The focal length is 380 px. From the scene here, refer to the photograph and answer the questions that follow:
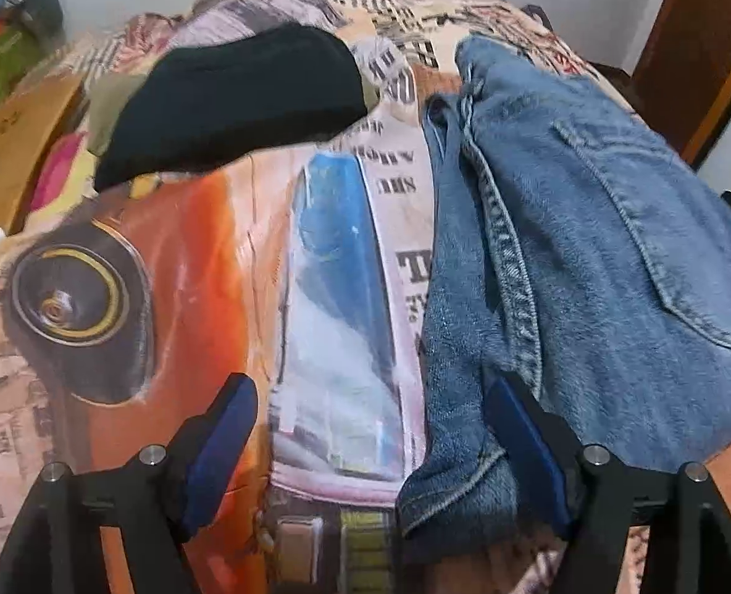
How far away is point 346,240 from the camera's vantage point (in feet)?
0.633

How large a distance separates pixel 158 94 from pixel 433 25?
0.419 metres

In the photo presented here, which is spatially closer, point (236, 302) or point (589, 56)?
point (236, 302)

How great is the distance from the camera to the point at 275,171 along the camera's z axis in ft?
0.912

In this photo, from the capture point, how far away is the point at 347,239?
0.635 feet

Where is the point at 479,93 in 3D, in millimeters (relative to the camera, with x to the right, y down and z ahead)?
(69, -124, 200)

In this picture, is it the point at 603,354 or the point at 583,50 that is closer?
the point at 603,354

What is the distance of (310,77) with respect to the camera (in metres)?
0.299

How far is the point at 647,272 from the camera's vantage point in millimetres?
114

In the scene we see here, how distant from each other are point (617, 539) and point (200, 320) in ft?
0.695

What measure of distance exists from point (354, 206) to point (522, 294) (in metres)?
0.108

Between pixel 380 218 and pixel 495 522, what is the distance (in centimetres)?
15.2

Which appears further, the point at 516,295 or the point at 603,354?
the point at 516,295

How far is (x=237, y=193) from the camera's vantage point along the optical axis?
0.849 feet

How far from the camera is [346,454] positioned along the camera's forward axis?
0.420 feet

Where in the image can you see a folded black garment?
[237, 111]

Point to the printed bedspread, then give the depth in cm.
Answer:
(175, 253), 22.0 cm

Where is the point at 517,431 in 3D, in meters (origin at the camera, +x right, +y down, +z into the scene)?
(0.038, 0.035, 0.087)

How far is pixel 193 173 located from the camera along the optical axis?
0.290 metres
